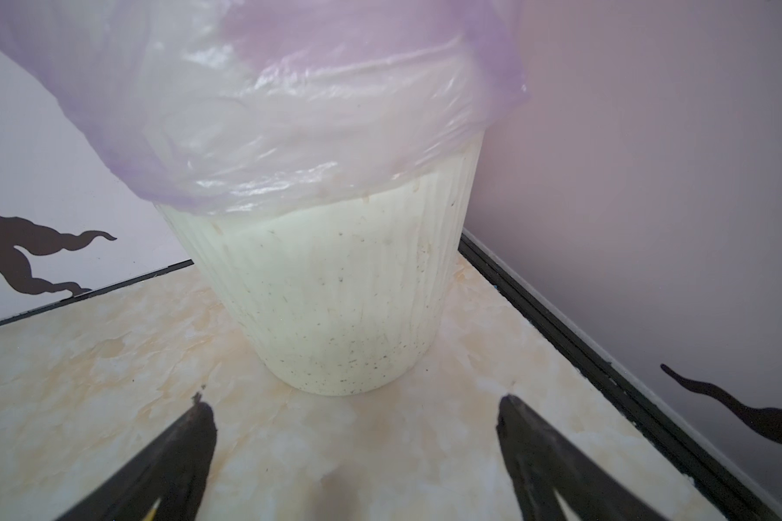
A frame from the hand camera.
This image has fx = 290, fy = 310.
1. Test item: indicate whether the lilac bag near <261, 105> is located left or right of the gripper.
left
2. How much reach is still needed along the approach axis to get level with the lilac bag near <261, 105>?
0.038 metres
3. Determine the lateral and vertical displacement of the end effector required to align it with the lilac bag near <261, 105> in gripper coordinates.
left 0.028 metres and up 0.083 metres
